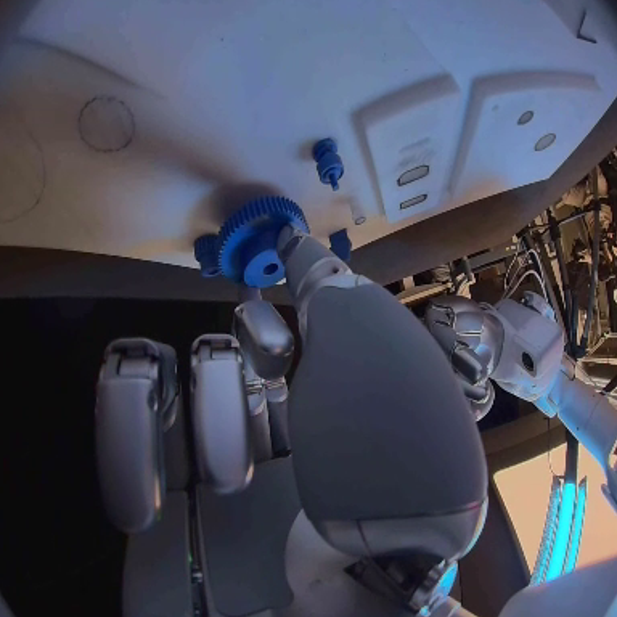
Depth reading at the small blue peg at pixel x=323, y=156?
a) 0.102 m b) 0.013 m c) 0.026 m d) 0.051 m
a
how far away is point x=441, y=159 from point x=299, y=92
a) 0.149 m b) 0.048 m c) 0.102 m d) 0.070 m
c
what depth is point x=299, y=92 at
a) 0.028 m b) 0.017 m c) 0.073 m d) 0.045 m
c
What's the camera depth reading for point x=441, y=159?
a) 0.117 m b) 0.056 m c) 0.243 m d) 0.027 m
a
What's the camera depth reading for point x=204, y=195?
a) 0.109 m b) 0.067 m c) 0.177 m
a
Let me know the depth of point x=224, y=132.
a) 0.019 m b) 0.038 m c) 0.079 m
c
